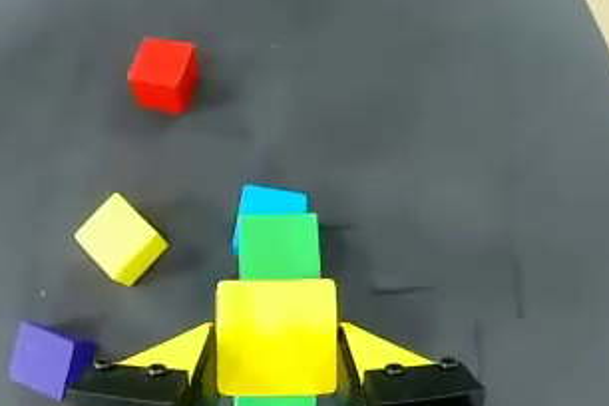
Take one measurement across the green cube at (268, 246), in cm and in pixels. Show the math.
Physical size ≈ 3.0 cm
Opposite edges: (239, 246), (319, 246)
Size in the image = 319 - 239 = 80 px
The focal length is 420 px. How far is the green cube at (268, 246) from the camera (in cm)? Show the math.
Distance = focal length · physical size / size in the image = 420 · 3.0 / 80 = 15.8 cm
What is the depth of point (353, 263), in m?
0.216
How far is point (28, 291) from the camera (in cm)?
19.1
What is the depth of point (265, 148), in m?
0.235
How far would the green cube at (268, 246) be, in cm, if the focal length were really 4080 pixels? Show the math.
Distance = focal length · physical size / size in the image = 4080 · 3.0 / 80 = 153.0 cm
